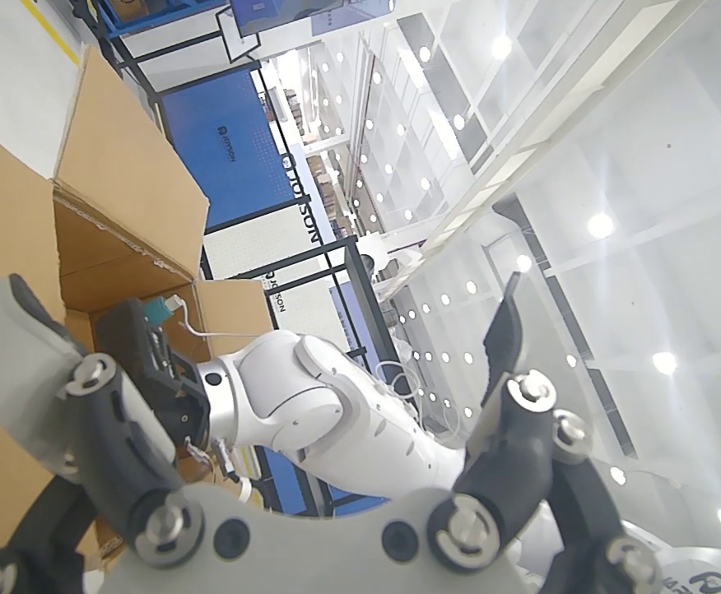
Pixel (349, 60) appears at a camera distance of 517.3 centimetres.
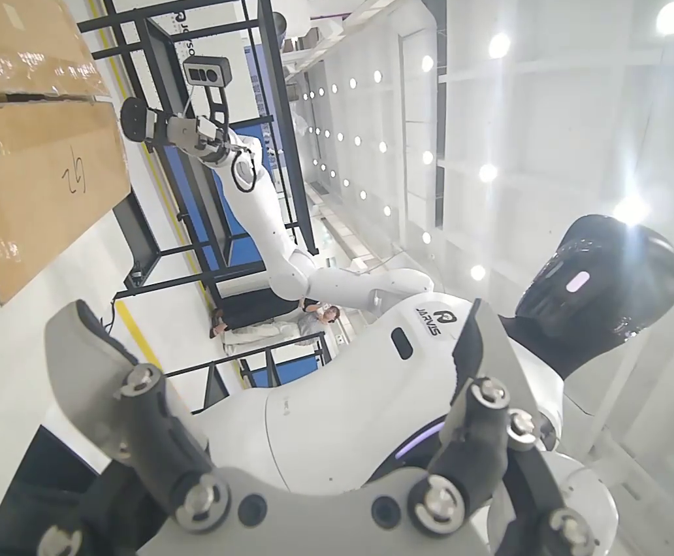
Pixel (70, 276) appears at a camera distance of 49.7 centimetres.
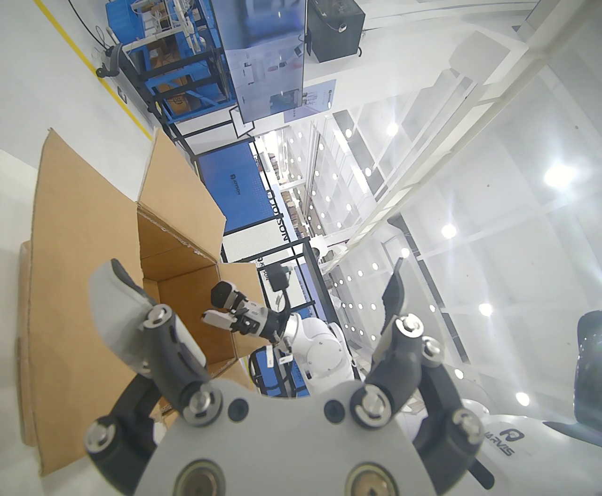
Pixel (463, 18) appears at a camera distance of 300.0 centimetres.
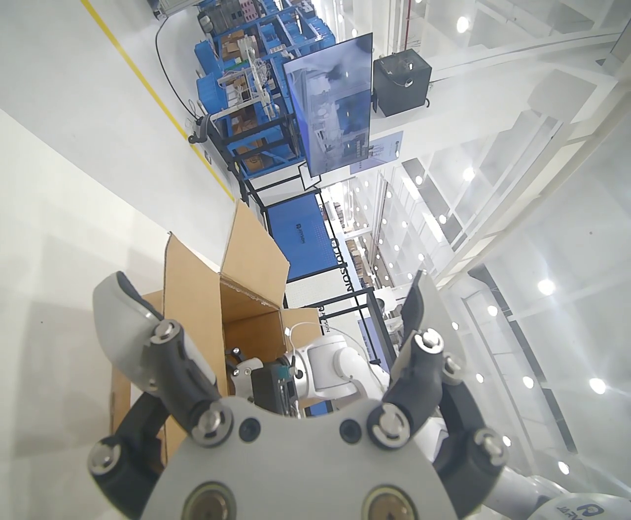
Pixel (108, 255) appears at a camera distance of 33.3 centimetres.
